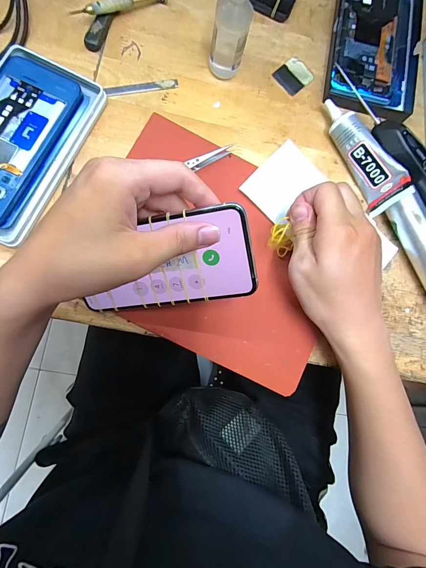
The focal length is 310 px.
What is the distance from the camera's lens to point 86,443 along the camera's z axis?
15.46 inches

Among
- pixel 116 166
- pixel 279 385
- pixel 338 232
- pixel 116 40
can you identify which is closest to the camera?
pixel 116 166

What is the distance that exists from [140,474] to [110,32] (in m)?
0.447

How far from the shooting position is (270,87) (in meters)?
0.347

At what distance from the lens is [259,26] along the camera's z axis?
0.354 m

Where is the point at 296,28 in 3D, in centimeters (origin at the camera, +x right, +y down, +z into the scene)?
(9.8, -30.2, 36.4)

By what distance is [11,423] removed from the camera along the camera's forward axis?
2.949ft

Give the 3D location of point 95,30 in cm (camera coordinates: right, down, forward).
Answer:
(-12.2, -26.3, 31.9)

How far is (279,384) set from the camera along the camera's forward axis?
11.59 inches

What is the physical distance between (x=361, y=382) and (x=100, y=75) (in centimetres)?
39.4

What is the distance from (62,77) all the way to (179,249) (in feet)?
0.784

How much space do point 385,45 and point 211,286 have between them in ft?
1.185

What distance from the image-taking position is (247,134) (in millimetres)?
336

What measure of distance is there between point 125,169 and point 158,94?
20.3 centimetres

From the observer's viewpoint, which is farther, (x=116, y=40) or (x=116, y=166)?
(x=116, y=40)

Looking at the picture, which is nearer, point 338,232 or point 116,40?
point 338,232

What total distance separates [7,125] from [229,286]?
260 millimetres

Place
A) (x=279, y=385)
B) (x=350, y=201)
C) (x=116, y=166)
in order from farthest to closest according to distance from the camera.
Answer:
1. (x=279, y=385)
2. (x=350, y=201)
3. (x=116, y=166)

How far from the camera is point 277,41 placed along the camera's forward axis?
0.356 metres

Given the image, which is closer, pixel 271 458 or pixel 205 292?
pixel 205 292

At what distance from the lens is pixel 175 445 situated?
348 mm

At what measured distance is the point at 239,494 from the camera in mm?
315

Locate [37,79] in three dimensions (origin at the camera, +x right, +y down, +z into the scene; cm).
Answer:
(-17.1, -20.0, 30.1)
